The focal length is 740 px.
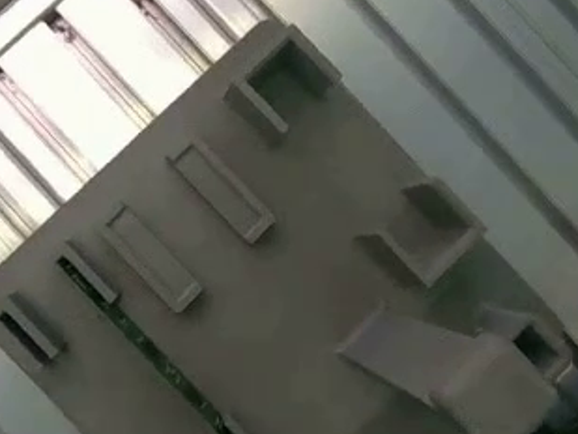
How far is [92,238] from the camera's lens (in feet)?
1.13

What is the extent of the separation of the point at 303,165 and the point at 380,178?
0.04m

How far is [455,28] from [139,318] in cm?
21.4

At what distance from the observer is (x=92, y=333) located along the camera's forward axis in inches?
13.57

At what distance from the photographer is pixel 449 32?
38.7cm

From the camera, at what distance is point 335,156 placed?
14.47 inches

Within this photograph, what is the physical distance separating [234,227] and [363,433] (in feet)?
0.39

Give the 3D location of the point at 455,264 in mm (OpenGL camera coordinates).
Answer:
(80, -23, -377)

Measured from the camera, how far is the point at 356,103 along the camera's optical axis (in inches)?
14.60

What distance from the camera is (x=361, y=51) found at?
379 millimetres

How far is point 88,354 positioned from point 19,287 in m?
0.05

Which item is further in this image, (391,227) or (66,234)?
(391,227)

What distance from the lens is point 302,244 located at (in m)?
0.36

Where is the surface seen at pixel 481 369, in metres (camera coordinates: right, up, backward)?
(0.057, -0.046, -0.235)

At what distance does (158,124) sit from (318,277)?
10.7 centimetres

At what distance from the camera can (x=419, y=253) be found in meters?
0.36

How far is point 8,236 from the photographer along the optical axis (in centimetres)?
34.6

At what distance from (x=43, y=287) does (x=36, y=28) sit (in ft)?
0.42

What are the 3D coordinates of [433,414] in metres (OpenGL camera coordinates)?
(0.068, -0.096, -0.374)

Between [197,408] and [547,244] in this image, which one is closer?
[197,408]

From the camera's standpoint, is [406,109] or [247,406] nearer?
[247,406]
